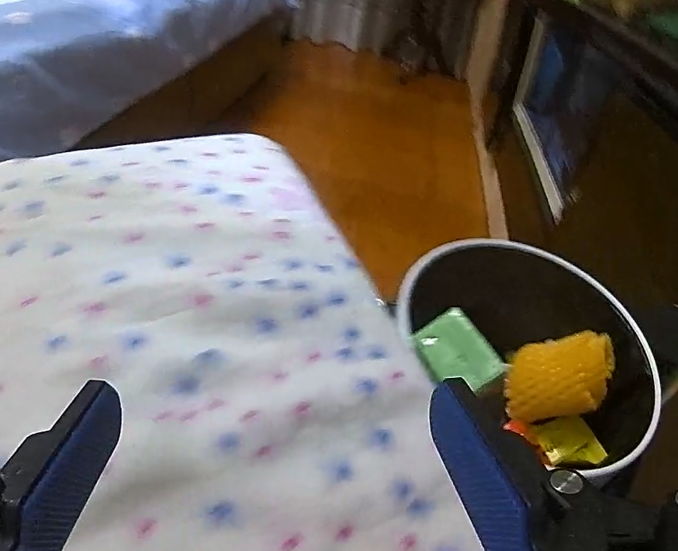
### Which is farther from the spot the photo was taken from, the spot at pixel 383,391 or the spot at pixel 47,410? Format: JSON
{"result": "spot at pixel 383,391"}

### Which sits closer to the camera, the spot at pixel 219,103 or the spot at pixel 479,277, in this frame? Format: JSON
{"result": "spot at pixel 479,277"}

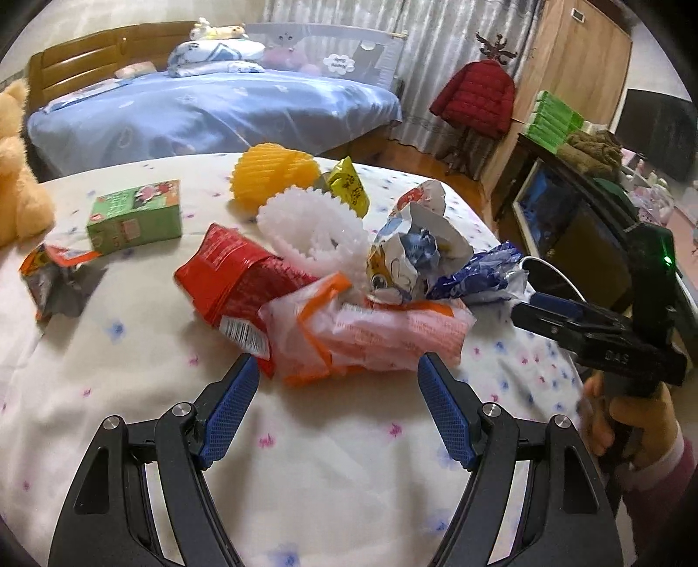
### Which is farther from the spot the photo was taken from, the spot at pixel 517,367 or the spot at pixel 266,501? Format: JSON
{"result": "spot at pixel 517,367"}

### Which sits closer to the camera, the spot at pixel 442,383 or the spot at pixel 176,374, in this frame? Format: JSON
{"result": "spot at pixel 442,383"}

